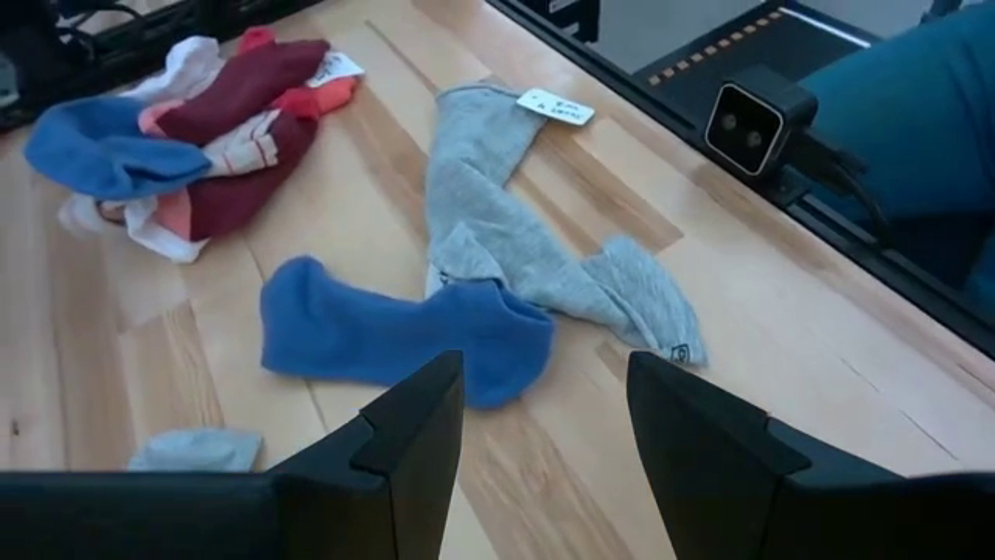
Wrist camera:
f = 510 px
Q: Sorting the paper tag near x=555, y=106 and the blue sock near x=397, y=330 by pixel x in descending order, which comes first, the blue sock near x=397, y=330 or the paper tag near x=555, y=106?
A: The paper tag.
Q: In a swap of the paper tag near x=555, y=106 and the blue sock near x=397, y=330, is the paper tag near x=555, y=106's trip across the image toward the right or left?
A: Left.
